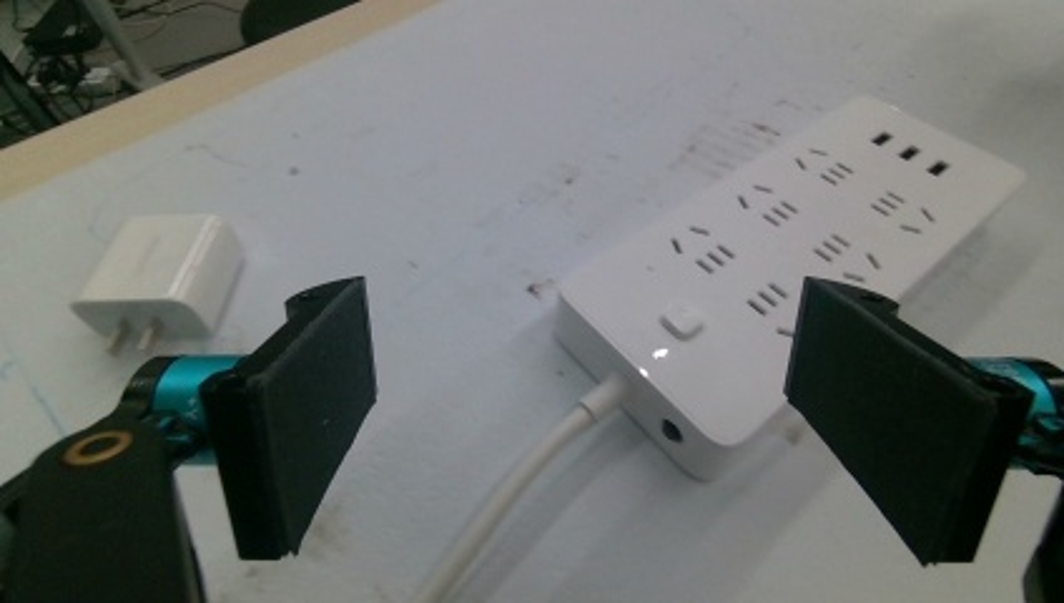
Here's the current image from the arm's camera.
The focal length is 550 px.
If the arm is centered on the white UGREEN charger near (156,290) and needs to be centered on the power strip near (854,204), does it move right or left in the camera view? Right
If a cursor that belongs on the white UGREEN charger sat on the power strip instead, which way would it be off, right or left? Right
